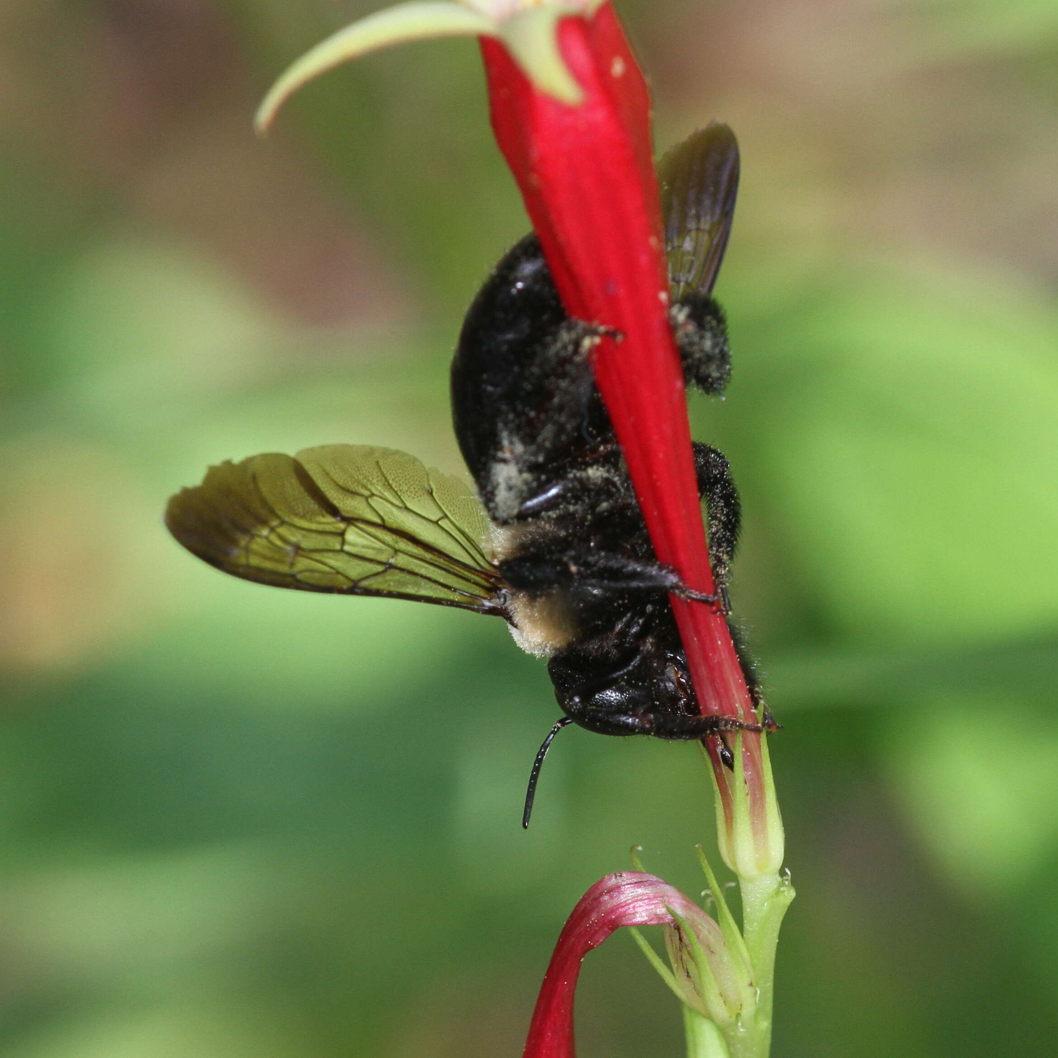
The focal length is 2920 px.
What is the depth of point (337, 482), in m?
0.130
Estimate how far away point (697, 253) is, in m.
0.137
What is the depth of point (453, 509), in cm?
13.6
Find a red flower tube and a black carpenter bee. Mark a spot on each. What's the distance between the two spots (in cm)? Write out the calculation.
Red flower tube: pixel (619, 291), depth ≈ 11.9 cm
Black carpenter bee: pixel (527, 486), depth ≈ 13.3 cm
Difference across the image ≈ 0.9 cm
Depth difference = 13.3 − 11.9 = 1.4 cm
Distance = √(difference across the image² + depth difference²) = √(0.9² + 1.4²) = 1.7 cm
